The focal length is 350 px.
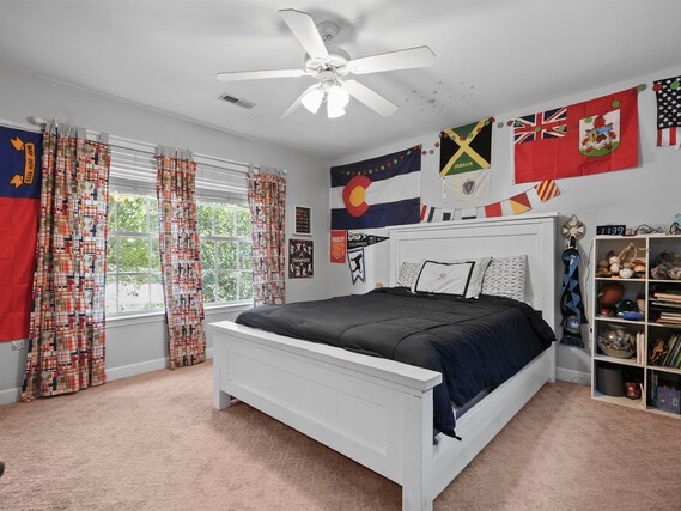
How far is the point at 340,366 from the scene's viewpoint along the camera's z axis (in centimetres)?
170

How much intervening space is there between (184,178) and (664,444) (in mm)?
4176

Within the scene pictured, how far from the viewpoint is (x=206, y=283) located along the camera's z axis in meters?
3.95

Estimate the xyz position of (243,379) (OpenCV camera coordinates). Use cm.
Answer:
(-63, 82, 237)

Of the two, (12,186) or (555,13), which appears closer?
(555,13)

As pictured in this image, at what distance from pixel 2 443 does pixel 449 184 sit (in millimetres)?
3996

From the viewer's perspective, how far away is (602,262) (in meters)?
2.66

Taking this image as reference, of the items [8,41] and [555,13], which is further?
[8,41]

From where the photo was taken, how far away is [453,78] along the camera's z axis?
2.75 metres

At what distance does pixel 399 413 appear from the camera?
1.47 m

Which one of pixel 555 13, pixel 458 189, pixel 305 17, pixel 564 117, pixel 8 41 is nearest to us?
pixel 305 17

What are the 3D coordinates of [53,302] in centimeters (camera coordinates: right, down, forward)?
(-222, 36, 285)

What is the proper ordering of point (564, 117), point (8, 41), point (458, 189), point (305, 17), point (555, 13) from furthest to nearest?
point (458, 189), point (564, 117), point (8, 41), point (555, 13), point (305, 17)

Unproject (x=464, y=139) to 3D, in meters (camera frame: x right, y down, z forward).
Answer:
(1.31, -1.22, 3.66)

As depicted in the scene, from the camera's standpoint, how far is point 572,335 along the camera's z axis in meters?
2.96

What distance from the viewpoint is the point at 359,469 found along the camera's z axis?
5.86ft

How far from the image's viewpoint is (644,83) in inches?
104

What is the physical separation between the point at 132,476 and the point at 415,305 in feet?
6.64

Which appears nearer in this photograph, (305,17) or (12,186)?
(305,17)

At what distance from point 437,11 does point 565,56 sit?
43.2 inches

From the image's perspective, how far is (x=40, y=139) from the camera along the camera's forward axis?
2.85 m

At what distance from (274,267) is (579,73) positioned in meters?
3.43

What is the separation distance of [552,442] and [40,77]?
4.39 m
